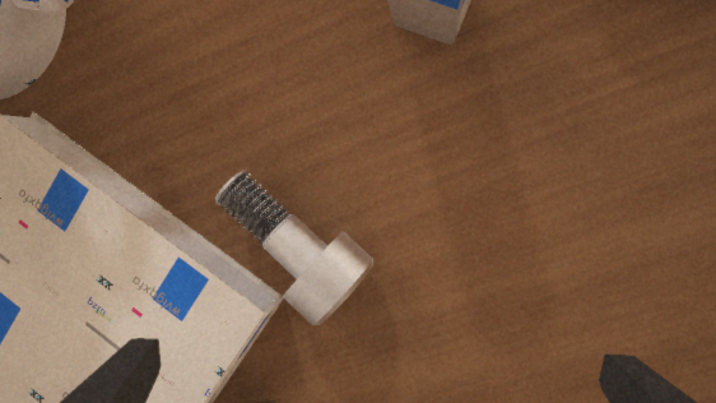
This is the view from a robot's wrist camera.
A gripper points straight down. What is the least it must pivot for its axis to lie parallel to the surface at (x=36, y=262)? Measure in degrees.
90
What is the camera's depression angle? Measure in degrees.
81
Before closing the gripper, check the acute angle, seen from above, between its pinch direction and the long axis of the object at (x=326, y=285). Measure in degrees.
40
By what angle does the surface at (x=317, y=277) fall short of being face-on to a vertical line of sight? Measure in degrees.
9
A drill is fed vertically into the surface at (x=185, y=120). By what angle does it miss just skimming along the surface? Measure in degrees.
90
